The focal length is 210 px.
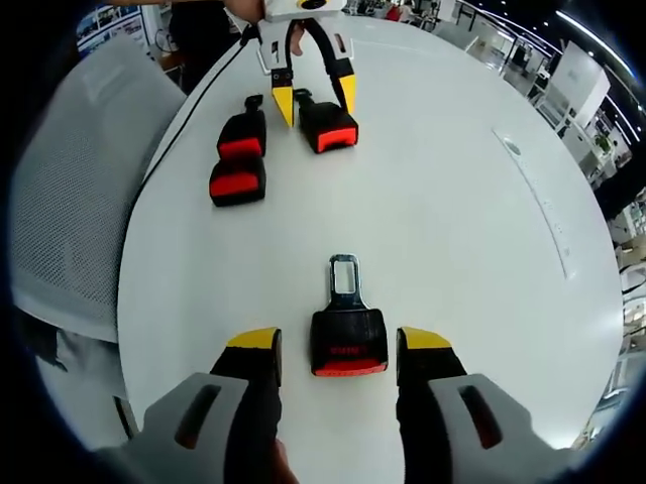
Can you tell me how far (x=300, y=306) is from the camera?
6.16 inches

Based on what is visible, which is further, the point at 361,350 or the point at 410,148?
the point at 410,148

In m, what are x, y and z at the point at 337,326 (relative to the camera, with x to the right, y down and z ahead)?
(0.004, 0.056, 0.131)

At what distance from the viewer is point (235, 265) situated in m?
0.166

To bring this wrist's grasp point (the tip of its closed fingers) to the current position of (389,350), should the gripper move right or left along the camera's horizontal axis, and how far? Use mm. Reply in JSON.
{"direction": "right", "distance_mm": 41}

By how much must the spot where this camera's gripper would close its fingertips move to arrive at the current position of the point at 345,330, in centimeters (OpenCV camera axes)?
(0.5, -0.3, 0.4)

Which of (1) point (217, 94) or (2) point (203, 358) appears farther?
(1) point (217, 94)

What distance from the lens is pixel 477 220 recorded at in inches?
7.96

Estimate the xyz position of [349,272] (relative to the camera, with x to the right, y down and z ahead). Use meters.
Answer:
(0.015, 0.026, 0.168)

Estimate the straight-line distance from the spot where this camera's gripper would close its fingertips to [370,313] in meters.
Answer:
0.028

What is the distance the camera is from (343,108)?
0.702ft

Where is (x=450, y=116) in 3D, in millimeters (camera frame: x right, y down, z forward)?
(216, -224, 294)

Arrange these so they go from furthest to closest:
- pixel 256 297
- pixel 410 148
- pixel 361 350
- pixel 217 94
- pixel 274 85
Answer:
1. pixel 217 94
2. pixel 410 148
3. pixel 274 85
4. pixel 256 297
5. pixel 361 350

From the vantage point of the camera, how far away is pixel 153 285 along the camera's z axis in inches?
5.87

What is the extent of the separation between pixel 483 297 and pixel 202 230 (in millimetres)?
281

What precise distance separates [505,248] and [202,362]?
0.328 m

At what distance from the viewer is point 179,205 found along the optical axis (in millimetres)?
187

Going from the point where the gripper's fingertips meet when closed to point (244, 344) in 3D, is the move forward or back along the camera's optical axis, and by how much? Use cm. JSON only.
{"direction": "back", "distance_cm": 4.3}

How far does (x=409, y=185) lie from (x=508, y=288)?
0.164m

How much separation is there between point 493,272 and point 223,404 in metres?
0.244

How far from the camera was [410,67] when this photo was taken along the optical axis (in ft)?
1.192

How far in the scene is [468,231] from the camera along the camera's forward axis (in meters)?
0.195

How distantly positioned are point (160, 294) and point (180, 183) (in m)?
0.131

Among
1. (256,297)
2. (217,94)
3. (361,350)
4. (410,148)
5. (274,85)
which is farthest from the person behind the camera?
(217,94)

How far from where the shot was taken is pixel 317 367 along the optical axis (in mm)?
120

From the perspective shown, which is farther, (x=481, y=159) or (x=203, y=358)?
(x=481, y=159)

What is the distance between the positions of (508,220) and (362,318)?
23.7cm
